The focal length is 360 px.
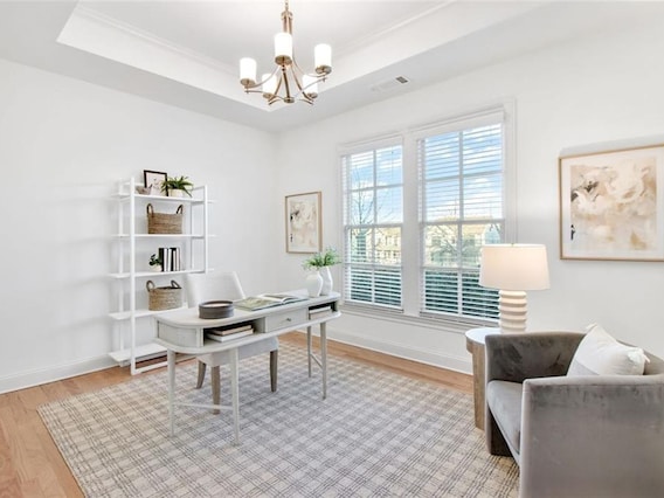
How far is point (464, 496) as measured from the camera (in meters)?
1.81

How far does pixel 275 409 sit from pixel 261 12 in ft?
9.94

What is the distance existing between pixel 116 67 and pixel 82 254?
5.68 ft

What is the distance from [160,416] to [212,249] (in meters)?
2.24

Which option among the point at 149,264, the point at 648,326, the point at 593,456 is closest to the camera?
the point at 593,456

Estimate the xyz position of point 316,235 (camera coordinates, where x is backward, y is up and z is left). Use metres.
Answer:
(-4.67, 0.17, 0.21)

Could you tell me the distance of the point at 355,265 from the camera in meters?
4.32

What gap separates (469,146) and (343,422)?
8.57ft

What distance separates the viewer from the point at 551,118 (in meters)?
2.95

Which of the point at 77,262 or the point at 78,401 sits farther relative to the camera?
the point at 77,262

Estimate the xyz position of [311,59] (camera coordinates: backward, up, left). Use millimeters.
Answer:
(-3578, 1888, 209)

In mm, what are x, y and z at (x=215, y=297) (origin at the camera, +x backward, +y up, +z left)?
(-2866, -390, 940)

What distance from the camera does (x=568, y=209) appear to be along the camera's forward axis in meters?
2.85

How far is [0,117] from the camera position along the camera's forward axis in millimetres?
2878

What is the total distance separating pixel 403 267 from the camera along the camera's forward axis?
3.88 metres

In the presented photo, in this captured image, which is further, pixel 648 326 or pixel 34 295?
pixel 34 295

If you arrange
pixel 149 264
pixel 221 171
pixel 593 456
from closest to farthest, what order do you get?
pixel 593 456, pixel 149 264, pixel 221 171

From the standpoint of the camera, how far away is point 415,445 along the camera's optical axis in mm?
2224

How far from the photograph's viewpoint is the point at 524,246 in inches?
92.9

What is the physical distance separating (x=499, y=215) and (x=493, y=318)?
919 millimetres

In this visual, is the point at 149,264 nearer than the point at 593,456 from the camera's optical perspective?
No

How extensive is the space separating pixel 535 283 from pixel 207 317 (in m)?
2.03

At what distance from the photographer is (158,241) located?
3.89 meters
